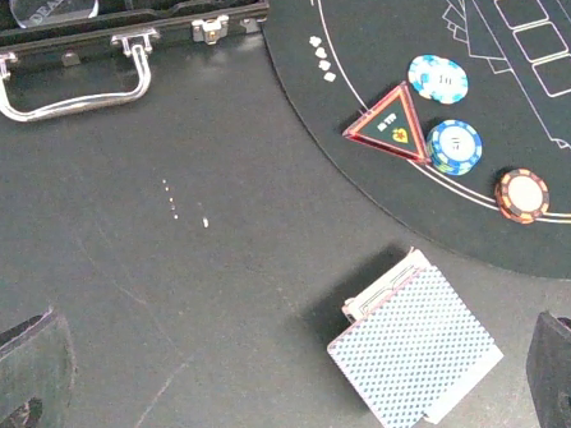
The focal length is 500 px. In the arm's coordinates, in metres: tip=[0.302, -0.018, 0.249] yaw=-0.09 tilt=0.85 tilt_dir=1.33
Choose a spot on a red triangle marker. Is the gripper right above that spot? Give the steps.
Red triangle marker: at (388, 128)
Where the gripper would land: (240, 365)
Error right in the image ≈ 0.104 m
Error up in the image ≈ 0.172 m
Image right, in the arm's axes = (cos(yaw), sin(yaw)) = (cos(-0.09), sin(-0.09)) = (0.996, -0.090)
Image up, in the arm's axes = (-sin(yaw), cos(yaw)) = (0.090, 0.996)
Move = error right * image right + error up * image up = 0.104 * (0.996, -0.090) + 0.172 * (0.090, 0.996) = (0.119, 0.162) m
Target = tip + move = (0.302, -0.018) + (0.119, 0.162) = (0.421, 0.144) m
Distance to move = sqrt(0.119^2 + 0.162^2) = 0.201 m
Lined up (within 0.02 m)? 0.201 >= 0.02, so no
